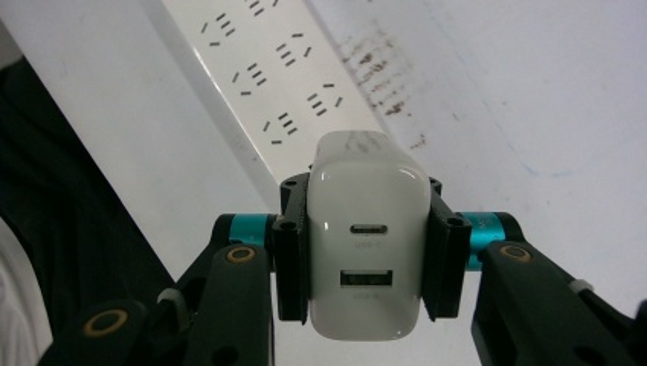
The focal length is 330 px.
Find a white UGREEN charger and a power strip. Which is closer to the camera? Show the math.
White UGREEN charger: pixel (370, 188), depth: about 8.2 cm
Power strip: pixel (270, 70), depth: about 23.7 cm
Depths: 8.2 < 23.7
Closer: white UGREEN charger
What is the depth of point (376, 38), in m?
0.26
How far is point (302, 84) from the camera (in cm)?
23.6
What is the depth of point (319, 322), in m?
0.09
